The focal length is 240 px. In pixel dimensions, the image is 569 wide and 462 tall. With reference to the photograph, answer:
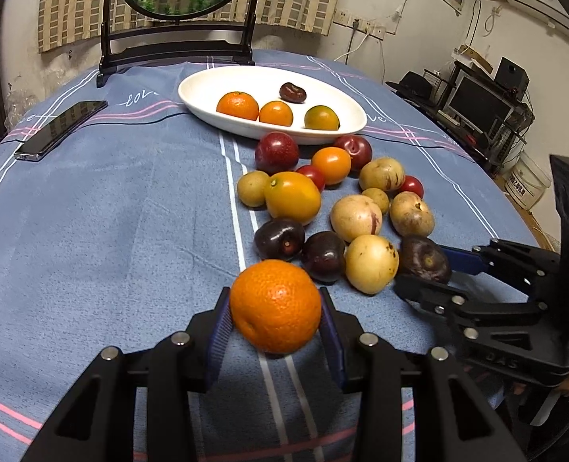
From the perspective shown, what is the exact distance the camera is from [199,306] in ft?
0.40

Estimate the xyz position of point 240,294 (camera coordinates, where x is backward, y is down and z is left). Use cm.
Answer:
(-9.8, 2.6, 1.8)

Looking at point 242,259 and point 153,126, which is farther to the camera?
point 153,126

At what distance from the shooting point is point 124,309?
10.8 cm

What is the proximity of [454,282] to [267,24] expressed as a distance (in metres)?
1.21

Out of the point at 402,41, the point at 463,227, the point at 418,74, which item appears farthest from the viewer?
the point at 418,74

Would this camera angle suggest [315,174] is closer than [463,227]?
Yes

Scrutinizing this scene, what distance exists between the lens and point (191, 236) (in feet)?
0.50

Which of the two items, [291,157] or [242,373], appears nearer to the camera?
[242,373]

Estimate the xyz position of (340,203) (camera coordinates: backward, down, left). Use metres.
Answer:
(-0.174, -0.020, -0.041)

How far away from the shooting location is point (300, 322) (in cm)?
9.3

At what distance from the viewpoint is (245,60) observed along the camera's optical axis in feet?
1.50

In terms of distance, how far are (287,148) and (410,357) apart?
174mm

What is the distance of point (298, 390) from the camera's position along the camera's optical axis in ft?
0.33

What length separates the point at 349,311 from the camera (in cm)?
14.1

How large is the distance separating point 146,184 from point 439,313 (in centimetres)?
22.9

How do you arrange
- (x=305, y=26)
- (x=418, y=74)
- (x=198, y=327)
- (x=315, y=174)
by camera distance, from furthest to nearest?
(x=418, y=74), (x=305, y=26), (x=315, y=174), (x=198, y=327)

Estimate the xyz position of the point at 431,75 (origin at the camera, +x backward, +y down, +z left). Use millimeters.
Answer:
(-1107, -980, -945)

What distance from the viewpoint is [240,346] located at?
0.368ft

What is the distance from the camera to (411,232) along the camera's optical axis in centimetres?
18.4

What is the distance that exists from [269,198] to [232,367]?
10.5cm

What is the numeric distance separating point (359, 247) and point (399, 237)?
3.03 inches

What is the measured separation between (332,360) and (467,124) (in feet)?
5.52
